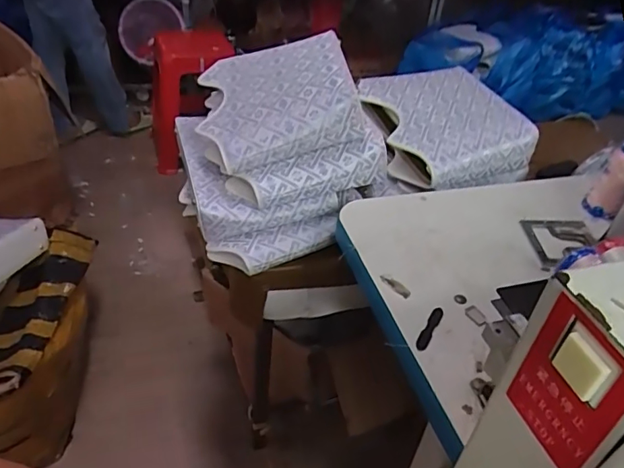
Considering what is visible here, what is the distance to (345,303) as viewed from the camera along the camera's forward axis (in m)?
0.887

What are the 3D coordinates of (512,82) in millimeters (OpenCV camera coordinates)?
(969, -731, 2493)

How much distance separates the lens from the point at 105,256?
162.7 cm

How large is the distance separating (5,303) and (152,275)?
18.44 inches

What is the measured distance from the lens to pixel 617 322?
0.464 feet

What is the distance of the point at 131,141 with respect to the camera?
2202mm

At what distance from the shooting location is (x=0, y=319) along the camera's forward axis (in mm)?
1232

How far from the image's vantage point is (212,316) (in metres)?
1.502

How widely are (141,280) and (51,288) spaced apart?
16.05 inches

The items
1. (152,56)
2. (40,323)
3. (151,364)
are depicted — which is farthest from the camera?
(152,56)

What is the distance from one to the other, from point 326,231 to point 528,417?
2.252ft

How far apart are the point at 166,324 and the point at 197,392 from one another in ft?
0.922

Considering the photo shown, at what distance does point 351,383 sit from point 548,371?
0.946 metres

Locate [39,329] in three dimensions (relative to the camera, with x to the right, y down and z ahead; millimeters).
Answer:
(-586, 205, 1109)

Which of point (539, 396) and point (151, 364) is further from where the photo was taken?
point (151, 364)

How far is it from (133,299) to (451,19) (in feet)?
6.863

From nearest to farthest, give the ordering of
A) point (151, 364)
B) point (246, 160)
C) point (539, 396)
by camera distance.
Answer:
1. point (539, 396)
2. point (246, 160)
3. point (151, 364)

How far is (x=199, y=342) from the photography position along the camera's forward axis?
144.9 centimetres

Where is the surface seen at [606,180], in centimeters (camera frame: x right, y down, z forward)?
(46.4, -8.5, 81.4)

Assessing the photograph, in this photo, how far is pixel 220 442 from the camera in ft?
4.051

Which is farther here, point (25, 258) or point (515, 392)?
point (25, 258)

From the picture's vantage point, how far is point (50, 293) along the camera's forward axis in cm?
121.6

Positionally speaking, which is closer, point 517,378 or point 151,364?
point 517,378
